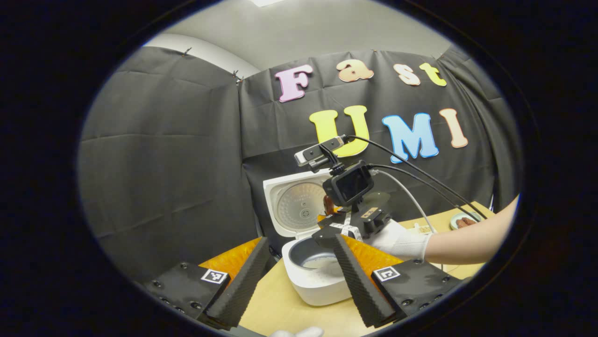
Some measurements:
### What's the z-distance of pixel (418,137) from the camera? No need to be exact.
70 cm

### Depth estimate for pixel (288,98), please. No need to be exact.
94 cm

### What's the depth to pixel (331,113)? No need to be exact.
86 cm

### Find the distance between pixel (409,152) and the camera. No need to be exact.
73 cm

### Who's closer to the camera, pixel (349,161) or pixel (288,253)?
pixel (288,253)

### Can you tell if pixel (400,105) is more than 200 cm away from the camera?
no

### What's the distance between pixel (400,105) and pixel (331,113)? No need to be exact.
49 cm

